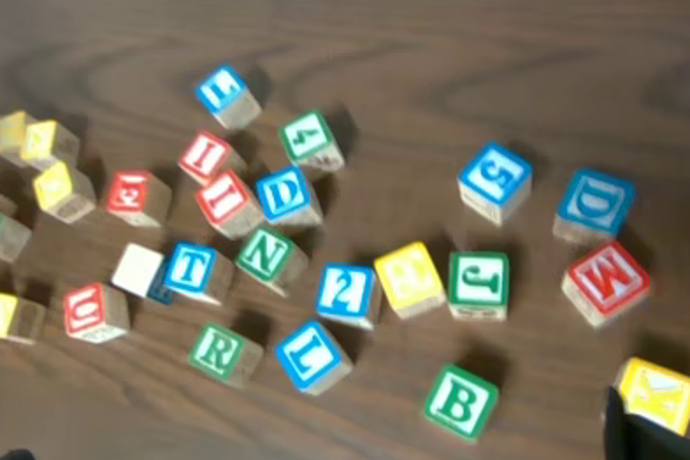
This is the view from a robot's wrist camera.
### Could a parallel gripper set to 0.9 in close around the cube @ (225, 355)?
Nope.

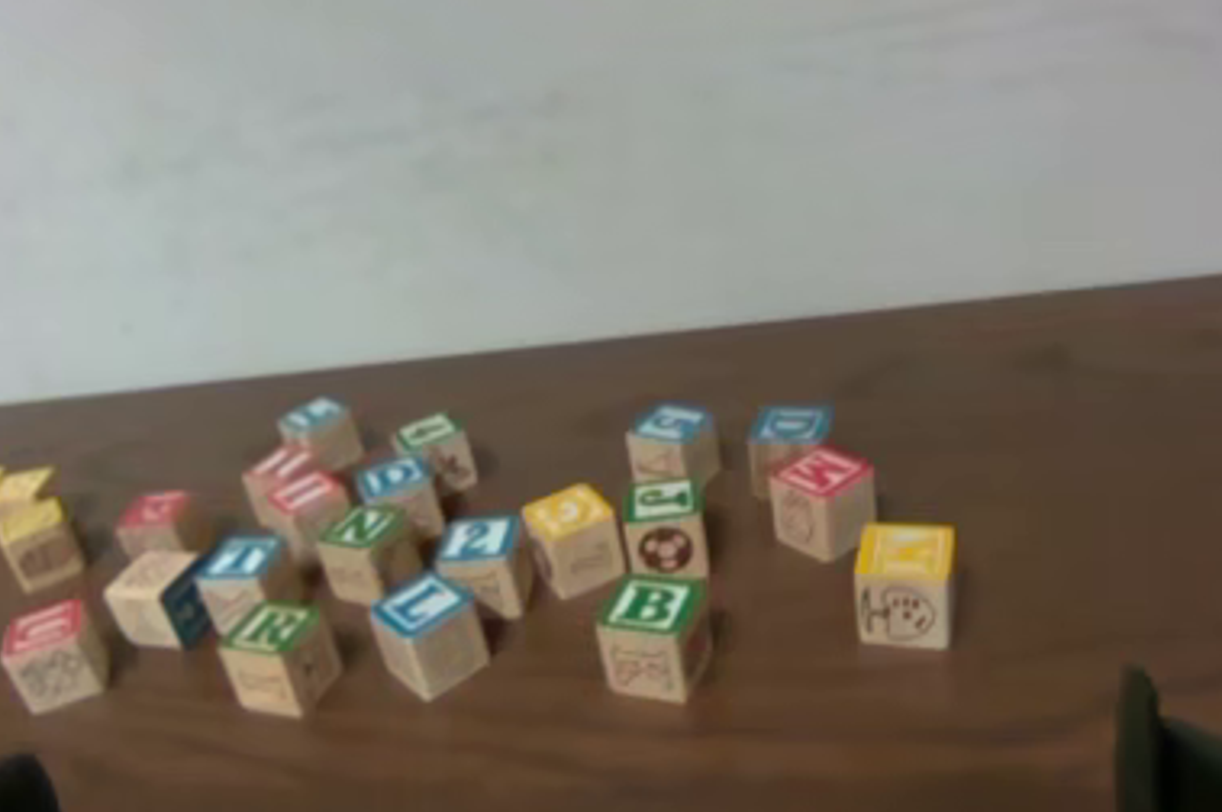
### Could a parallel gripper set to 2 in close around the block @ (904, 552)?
Yep.

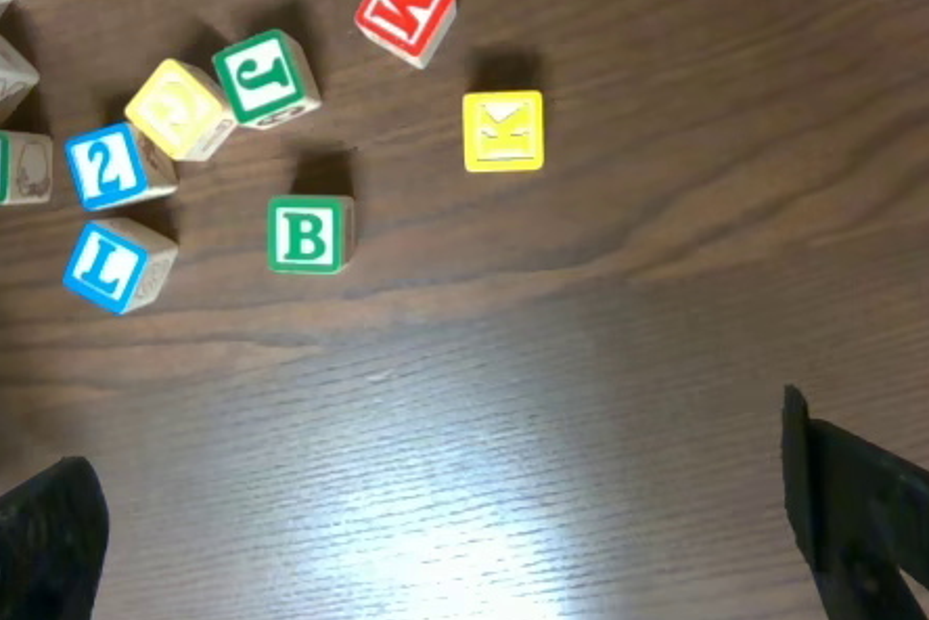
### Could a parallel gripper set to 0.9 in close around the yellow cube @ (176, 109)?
Nope.

